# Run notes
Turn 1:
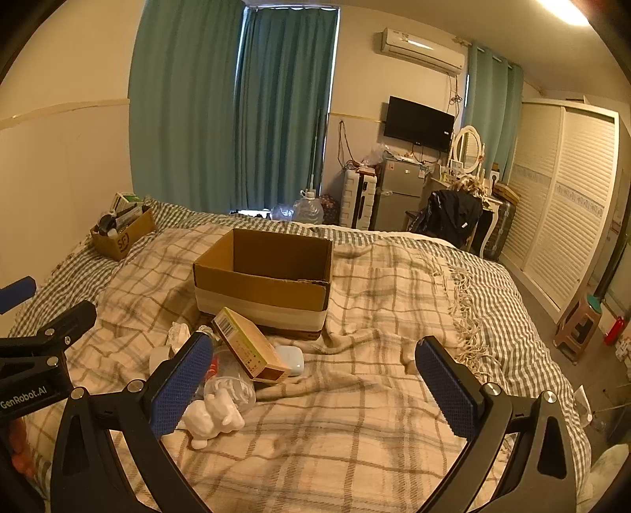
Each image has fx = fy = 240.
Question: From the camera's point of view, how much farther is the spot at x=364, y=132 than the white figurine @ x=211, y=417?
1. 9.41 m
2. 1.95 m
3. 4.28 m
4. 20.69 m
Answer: 2. 1.95 m

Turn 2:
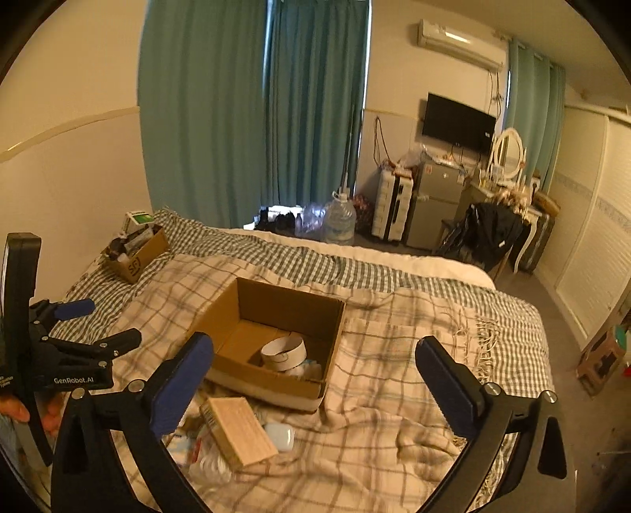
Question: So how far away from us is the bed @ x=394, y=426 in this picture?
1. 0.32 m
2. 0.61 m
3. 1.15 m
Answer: 1. 0.32 m

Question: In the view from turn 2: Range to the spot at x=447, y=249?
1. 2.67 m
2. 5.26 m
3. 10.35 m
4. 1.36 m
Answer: 4. 1.36 m

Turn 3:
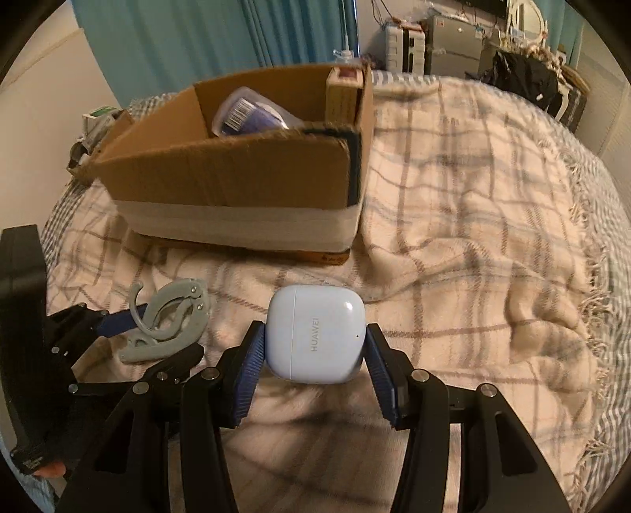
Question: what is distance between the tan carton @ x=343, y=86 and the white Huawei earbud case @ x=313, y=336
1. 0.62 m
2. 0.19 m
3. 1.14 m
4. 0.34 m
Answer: 2. 0.19 m

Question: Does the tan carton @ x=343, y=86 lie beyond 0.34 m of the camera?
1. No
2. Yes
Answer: 1. No

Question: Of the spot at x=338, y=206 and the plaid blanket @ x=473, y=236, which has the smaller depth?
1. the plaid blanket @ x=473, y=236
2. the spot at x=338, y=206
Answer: 2. the spot at x=338, y=206

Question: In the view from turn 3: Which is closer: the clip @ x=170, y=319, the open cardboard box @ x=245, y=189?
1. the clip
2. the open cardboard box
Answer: 2. the open cardboard box

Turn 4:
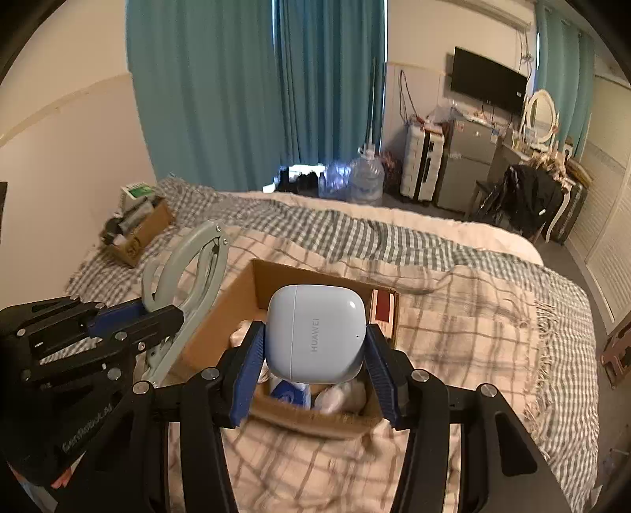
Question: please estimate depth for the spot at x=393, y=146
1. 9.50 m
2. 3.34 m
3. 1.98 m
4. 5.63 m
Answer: 3. 1.98 m

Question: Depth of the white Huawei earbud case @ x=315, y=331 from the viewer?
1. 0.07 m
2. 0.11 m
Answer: 2. 0.11 m

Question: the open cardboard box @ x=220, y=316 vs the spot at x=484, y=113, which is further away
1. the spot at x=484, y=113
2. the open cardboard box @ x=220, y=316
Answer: 1. the spot at x=484, y=113

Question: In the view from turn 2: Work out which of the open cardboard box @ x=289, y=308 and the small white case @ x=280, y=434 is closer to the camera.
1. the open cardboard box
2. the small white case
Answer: 2. the small white case

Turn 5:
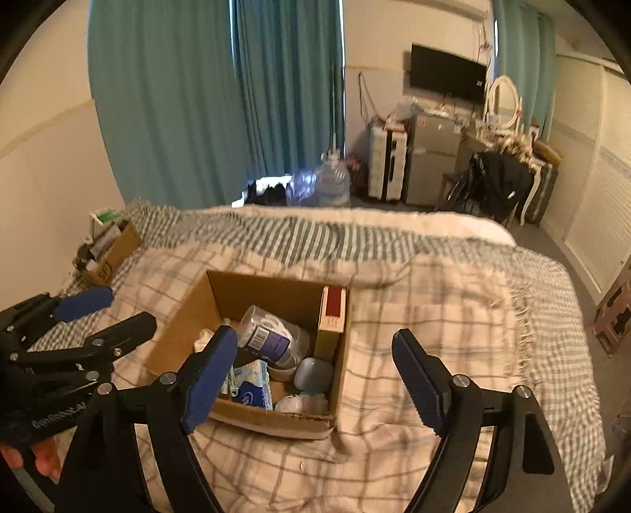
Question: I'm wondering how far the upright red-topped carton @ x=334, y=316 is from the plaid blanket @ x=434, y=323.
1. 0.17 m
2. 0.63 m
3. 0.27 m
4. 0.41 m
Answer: 1. 0.17 m

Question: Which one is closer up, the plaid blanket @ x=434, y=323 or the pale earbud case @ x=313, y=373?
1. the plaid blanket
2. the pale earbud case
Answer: 2. the pale earbud case

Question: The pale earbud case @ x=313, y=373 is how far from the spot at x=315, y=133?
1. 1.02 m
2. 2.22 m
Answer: 2. 2.22 m

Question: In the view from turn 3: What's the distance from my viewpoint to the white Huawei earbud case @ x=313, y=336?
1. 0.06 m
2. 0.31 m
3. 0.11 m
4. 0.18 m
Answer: 3. 0.11 m

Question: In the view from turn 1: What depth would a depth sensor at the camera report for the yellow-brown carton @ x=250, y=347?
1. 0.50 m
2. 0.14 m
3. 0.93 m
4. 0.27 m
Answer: 4. 0.27 m

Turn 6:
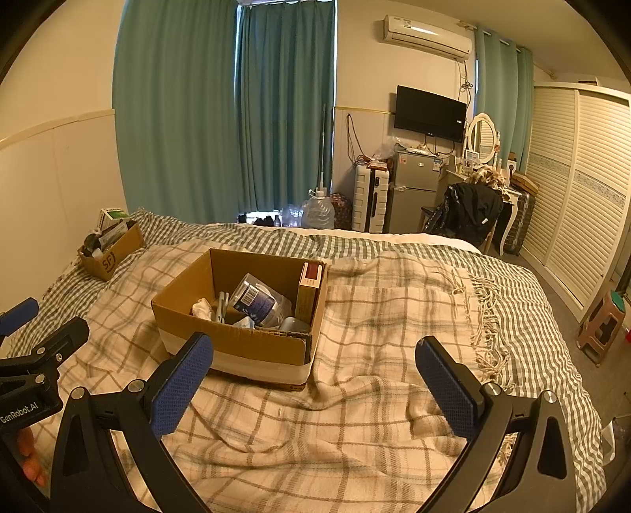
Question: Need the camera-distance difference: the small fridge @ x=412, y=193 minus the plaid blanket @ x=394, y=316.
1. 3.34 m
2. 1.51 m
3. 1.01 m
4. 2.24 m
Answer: 2. 1.51 m

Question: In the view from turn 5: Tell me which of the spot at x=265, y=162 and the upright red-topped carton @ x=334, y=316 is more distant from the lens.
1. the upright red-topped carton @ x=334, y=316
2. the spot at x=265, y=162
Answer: 2. the spot at x=265, y=162

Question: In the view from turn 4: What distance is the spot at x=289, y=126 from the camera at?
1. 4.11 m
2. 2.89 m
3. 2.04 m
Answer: 3. 2.04 m

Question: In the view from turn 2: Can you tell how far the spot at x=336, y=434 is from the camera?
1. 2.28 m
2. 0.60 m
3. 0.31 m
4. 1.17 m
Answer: 3. 0.31 m

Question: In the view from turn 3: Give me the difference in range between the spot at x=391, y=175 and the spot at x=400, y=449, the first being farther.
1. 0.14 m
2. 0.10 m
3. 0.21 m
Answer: 1. 0.14 m

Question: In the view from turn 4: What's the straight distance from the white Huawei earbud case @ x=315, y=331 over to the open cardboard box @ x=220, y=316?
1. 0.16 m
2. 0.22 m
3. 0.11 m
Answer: 2. 0.22 m

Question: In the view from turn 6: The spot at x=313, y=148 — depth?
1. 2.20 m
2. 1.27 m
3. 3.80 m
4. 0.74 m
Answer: 1. 2.20 m

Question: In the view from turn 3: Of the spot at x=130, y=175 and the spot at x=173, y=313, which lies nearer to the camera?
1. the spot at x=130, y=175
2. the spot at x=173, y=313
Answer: 1. the spot at x=130, y=175

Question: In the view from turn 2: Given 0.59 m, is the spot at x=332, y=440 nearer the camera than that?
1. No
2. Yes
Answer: 2. Yes

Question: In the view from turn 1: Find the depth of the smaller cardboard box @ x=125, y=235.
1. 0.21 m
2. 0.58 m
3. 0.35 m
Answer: 2. 0.58 m

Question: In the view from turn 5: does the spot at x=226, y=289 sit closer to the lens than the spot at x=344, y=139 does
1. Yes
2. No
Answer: 1. Yes

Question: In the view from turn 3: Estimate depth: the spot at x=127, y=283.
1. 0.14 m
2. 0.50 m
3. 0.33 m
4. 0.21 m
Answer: 4. 0.21 m

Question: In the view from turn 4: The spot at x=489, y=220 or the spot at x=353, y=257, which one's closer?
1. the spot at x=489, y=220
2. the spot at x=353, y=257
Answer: 2. the spot at x=353, y=257

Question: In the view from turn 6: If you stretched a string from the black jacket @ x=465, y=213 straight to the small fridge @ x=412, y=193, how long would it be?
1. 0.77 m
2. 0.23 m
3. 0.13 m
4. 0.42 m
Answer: 1. 0.77 m

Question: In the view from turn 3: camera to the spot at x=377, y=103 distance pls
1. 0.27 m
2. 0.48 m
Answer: 1. 0.27 m

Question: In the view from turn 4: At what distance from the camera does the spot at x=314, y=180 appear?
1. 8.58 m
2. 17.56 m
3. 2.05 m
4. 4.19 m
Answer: 3. 2.05 m

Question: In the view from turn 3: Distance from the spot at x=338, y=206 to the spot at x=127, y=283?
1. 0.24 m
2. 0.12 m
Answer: 1. 0.24 m

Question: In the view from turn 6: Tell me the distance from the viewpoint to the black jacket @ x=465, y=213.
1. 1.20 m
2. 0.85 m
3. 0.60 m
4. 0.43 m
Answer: 1. 1.20 m

